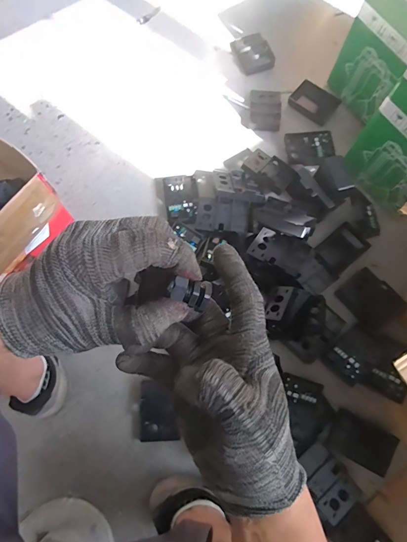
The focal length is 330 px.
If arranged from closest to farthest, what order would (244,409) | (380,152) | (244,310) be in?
(244,409), (244,310), (380,152)

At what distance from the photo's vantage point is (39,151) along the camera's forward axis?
0.888 metres

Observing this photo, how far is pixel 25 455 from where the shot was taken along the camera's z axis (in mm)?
684

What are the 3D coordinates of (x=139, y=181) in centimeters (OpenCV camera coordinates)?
(-16.6, -23.1, 86.4)

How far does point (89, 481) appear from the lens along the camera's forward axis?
2.213 feet

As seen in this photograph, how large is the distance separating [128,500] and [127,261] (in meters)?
0.679

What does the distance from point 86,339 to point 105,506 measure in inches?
24.62

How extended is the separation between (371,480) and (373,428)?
10.1 cm

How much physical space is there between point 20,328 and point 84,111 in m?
0.991

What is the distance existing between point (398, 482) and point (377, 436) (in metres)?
0.095

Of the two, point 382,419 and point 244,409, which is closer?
point 244,409

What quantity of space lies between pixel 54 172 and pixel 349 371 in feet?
2.828

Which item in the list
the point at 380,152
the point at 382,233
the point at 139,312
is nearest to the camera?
the point at 139,312

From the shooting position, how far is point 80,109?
39.93 inches

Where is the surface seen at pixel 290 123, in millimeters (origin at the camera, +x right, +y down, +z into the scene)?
(232, -394, 893)

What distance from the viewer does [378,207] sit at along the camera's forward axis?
856 millimetres

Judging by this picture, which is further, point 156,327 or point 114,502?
point 114,502

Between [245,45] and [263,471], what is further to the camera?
[245,45]

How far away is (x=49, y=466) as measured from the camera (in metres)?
0.684

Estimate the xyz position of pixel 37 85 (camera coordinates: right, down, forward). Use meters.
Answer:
(-0.482, -0.541, 0.971)

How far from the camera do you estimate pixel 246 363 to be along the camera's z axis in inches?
8.88

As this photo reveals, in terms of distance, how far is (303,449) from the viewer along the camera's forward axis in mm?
650

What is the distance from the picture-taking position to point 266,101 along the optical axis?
0.904 meters
